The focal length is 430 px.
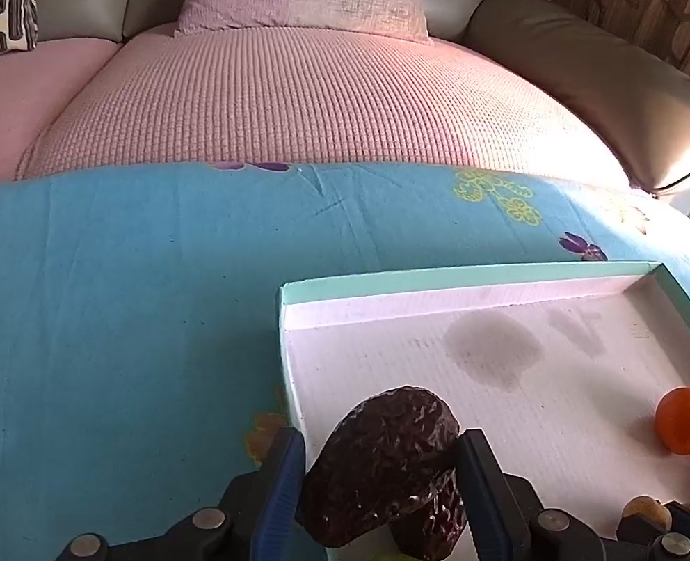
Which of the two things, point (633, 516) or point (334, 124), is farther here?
point (334, 124)

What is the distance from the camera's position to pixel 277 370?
19.1cm

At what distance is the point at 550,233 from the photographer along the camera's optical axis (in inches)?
12.23

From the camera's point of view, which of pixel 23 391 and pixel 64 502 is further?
pixel 23 391

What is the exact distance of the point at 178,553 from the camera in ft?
0.208

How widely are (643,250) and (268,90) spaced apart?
39.6 centimetres

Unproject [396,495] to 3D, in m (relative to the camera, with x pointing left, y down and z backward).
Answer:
(-0.014, 0.060, -0.108)

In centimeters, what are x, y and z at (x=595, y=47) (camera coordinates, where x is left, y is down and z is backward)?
(-43.3, -43.5, -58.9)

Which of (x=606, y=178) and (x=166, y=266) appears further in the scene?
(x=606, y=178)

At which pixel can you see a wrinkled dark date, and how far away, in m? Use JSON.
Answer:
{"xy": [378, 481], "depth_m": 0.109}

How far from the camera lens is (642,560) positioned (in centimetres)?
5.6

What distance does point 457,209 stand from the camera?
302mm

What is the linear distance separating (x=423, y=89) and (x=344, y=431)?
1.411 ft

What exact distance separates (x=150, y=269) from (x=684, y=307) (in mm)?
364

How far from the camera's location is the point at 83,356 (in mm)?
173

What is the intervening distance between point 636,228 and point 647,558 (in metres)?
0.399

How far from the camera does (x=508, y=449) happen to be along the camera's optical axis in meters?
0.175

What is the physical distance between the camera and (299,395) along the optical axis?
179 mm
